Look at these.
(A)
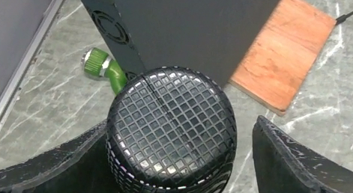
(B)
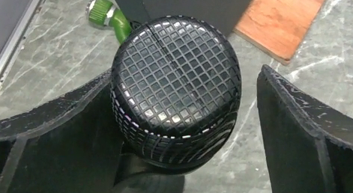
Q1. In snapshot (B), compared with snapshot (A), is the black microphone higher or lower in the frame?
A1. Higher

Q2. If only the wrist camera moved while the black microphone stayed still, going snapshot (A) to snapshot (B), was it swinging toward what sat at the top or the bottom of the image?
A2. The bottom

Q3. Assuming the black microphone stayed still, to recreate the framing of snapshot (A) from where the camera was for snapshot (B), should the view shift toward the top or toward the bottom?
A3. Toward the top

